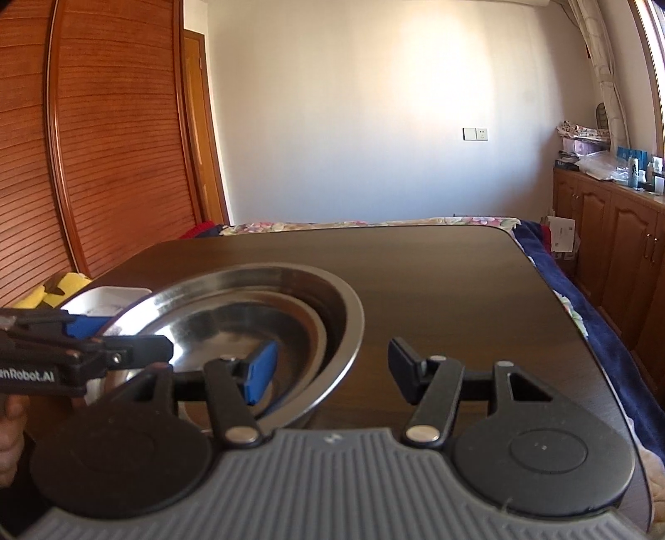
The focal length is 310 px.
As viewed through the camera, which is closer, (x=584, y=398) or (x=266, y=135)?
(x=584, y=398)

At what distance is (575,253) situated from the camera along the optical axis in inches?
52.91

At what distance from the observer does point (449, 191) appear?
1.866m

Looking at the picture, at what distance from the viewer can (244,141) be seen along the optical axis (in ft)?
6.857

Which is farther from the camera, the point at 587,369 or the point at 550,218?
the point at 550,218

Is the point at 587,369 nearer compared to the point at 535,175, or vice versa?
the point at 587,369

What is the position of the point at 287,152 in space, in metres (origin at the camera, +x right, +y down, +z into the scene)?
(-0.340, -0.862, 2.051)

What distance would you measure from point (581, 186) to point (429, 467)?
6.047ft

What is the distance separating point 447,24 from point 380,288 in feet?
6.799

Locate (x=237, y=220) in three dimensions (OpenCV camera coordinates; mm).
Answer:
(-792, -437, 2386)

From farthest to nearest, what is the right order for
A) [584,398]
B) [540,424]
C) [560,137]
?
[560,137] → [584,398] → [540,424]

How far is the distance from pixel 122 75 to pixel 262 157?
1.369 meters

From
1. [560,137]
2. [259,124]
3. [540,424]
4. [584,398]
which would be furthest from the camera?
[259,124]

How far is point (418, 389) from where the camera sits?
0.282 ft

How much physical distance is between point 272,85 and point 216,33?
77.7 centimetres

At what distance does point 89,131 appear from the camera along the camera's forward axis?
2.336 ft

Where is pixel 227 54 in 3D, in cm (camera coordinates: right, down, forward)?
(-83.1, -169.1, 181.9)

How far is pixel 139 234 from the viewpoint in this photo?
3.310ft

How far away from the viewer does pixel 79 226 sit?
73.7cm

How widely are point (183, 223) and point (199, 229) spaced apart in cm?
8.3

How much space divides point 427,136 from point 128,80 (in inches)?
66.68

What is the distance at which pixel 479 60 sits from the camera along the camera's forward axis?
4.740 ft

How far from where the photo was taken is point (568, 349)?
0.557 ft
